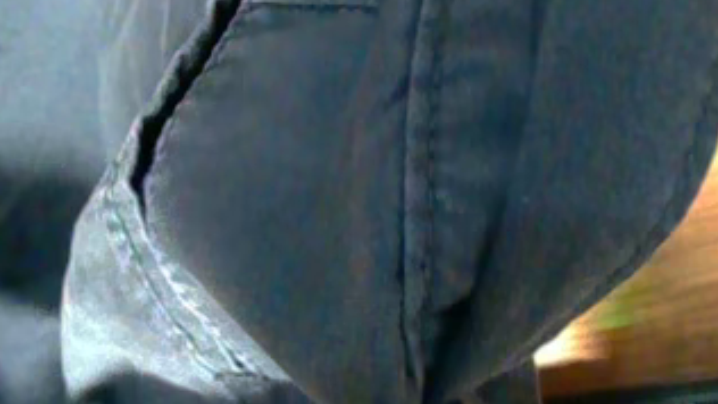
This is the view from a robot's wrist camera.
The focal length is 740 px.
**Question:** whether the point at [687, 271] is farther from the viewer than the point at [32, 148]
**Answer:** no

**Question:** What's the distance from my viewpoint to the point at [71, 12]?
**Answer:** The distance from the camera to the point at [71, 12] is 29.6 centimetres.

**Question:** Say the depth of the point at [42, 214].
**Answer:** The estimated depth of the point at [42, 214] from the camera is 32.7 centimetres.

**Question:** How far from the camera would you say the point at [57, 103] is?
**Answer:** From the lens, the point at [57, 103] is about 30.9 centimetres away.

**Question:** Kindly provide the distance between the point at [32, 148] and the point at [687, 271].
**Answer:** distance from the point at [32, 148] to the point at [687, 271] is roughly 27.1 centimetres

